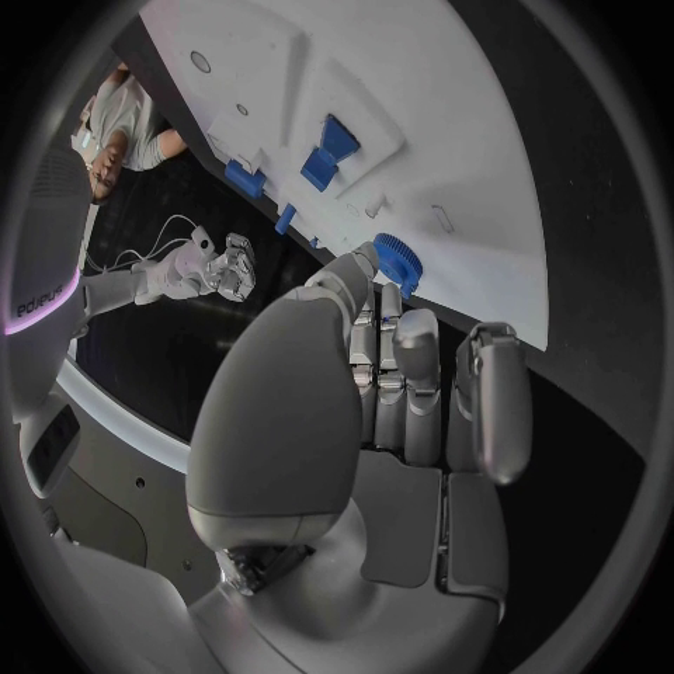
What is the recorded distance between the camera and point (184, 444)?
3.079 feet

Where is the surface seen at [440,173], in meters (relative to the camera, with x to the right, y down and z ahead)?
(0.053, -0.070, 0.077)

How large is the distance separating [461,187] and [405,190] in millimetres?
41

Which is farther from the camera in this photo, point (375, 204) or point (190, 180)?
point (190, 180)

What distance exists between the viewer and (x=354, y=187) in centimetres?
14.1

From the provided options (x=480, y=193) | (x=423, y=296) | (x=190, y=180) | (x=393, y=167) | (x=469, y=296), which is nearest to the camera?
(x=480, y=193)

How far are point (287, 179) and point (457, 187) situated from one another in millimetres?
207

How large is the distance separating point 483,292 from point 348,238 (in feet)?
0.594

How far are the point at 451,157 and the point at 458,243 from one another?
0.185 ft

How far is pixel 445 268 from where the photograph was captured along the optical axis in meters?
0.147

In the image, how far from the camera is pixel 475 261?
0.110 metres

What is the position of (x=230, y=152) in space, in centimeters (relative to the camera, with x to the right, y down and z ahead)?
(-13.2, -18.3, 16.7)

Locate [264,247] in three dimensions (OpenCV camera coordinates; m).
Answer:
(-0.363, -0.359, 0.847)

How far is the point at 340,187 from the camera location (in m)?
0.139

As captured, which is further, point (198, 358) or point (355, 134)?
point (198, 358)

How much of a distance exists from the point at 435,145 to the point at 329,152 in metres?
0.055

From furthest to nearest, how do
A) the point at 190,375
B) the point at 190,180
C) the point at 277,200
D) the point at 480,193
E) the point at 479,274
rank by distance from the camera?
the point at 190,375, the point at 190,180, the point at 277,200, the point at 479,274, the point at 480,193

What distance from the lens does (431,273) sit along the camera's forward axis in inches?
6.76

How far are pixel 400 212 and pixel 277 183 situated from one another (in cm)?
20.5

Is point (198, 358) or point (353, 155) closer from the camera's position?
point (353, 155)

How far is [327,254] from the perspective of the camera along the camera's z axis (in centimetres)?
44.6

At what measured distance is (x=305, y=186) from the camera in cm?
19.4

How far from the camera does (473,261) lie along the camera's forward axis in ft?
0.363
